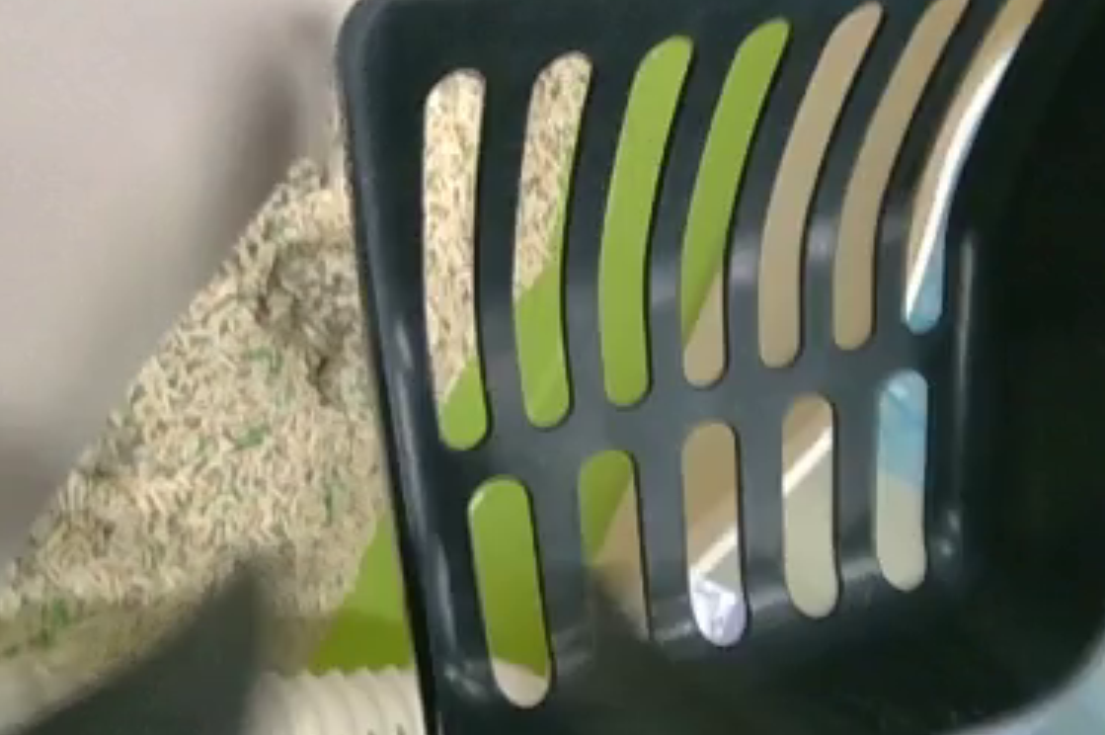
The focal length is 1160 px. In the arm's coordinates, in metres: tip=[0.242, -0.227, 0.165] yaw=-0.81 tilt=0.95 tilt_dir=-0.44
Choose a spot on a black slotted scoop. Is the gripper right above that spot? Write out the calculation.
Black slotted scoop: at (1032, 4)
Where the gripper would land: (420, 587)
Offset right in the picture ≈ 0.058 m
Offset up in the picture ≈ 0.067 m
Picture right, in the arm's axes = (cos(yaw), sin(yaw)) = (cos(-0.81), sin(-0.81)) = (0.689, -0.724)
Picture up, in the arm's axes = (-sin(yaw), cos(yaw)) = (0.724, 0.689)
Move = offset right · picture right + offset up · picture up = 0.058 · (0.689, -0.724) + 0.067 · (0.724, 0.689) = (0.088, 0.004) m
Target = tip + move = (0.242, -0.227) + (0.088, 0.004) = (0.330, -0.223) m
Length of the move = √(0.088² + 0.004²) = 0.088 m
Lined up (within 0.02 m)? 0.088 ≥ 0.02, so no
